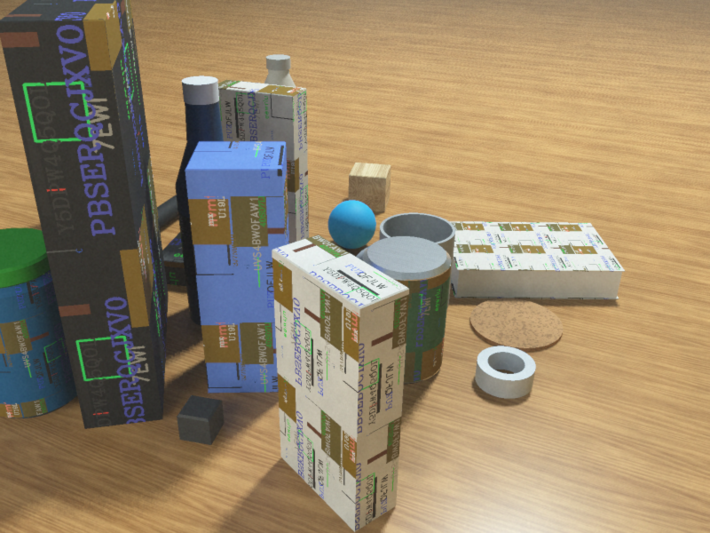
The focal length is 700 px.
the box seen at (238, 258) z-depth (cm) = 53
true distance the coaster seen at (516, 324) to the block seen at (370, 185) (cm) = 31
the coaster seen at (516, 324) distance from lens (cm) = 69
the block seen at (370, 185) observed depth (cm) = 91
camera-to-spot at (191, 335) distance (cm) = 67
